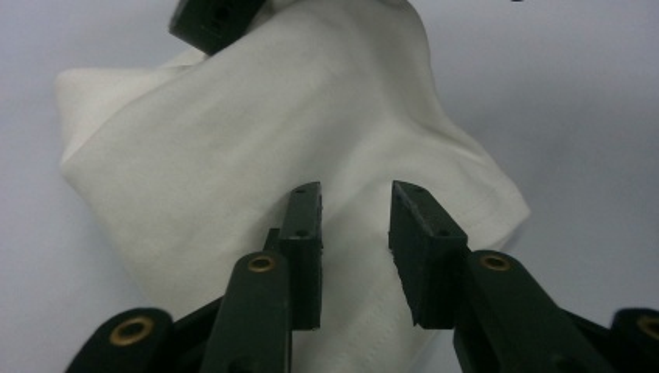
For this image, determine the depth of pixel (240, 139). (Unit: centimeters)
9.9
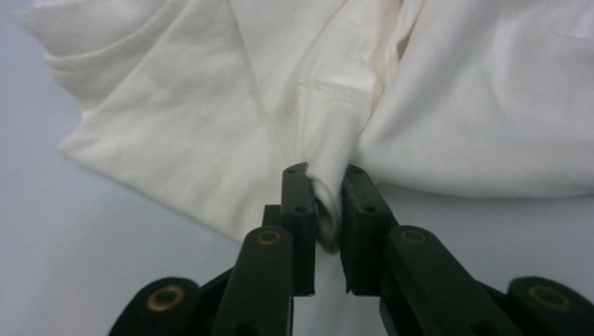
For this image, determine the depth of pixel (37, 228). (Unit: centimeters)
14.6
